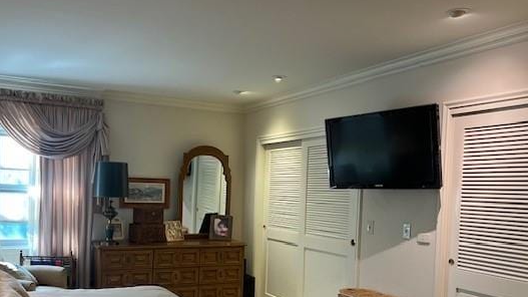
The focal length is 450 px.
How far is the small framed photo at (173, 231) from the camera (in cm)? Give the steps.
Endpoints: (174, 220), (174, 241)
Real size ~ 25.8 cm
Apparent size = 241 - 220 = 21 px
Depth = focal length * real size / apparent size = 450 * 25.8 / 21 = 552.9 cm
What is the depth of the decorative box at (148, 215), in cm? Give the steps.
Endpoints: (132, 215), (164, 215)
Real size ~ 36.5 cm
Apparent size = 164 - 132 = 32 px
Depth = focal length * real size / apparent size = 450 * 36.5 / 32 = 513.3 cm
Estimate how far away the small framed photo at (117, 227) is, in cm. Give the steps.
Endpoints: (117, 217), (118, 241)
Real size ~ 27.4 cm
Apparent size = sqrt((118 - 117)**2 + (241 - 217)**2) = 24 px
Depth = focal length * real size / apparent size = 450 * 27.4 / 24 = 513.8 cm
